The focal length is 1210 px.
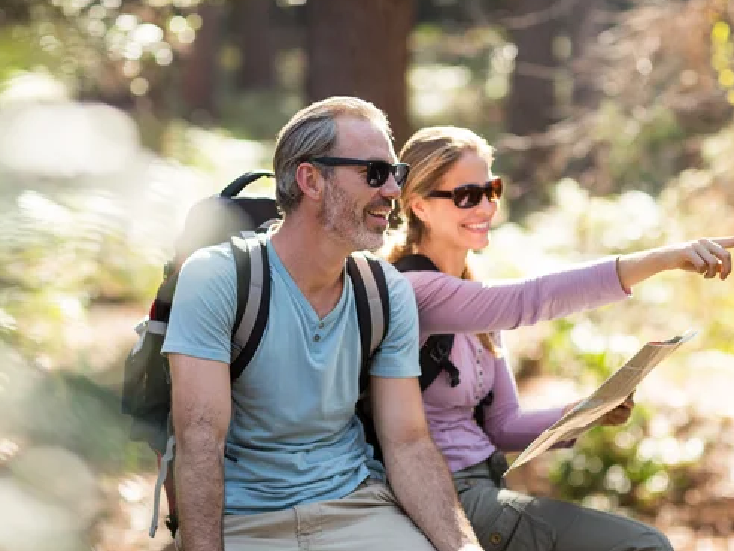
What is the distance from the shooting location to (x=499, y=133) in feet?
72.0

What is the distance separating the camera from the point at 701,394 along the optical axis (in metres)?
7.84

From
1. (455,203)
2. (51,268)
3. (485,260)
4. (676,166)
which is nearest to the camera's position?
(455,203)

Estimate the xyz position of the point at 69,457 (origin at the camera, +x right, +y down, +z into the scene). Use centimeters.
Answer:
(-88, 54, 358)

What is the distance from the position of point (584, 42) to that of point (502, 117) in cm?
791

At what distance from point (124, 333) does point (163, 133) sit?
5041mm

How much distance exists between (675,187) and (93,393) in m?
7.61

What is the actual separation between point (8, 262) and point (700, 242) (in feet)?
6.67

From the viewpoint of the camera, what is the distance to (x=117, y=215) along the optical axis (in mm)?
4206

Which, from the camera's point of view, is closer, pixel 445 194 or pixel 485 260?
pixel 445 194

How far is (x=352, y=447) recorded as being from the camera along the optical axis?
11.3ft

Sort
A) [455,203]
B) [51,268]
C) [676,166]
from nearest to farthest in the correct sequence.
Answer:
1. [455,203]
2. [51,268]
3. [676,166]

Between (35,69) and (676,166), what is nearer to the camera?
(35,69)

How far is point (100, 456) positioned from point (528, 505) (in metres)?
1.29

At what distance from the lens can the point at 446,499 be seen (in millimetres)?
3334

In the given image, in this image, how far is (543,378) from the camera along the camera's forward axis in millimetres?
8826

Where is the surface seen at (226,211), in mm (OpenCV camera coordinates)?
(-411, -187, 3525)

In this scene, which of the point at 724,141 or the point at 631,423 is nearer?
the point at 631,423

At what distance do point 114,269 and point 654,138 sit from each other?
29.5 ft

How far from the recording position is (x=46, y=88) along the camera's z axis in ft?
18.9

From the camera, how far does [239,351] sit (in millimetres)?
3182

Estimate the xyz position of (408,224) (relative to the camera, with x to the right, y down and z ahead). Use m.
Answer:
(0.13, -0.17, 3.95)

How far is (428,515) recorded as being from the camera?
333cm
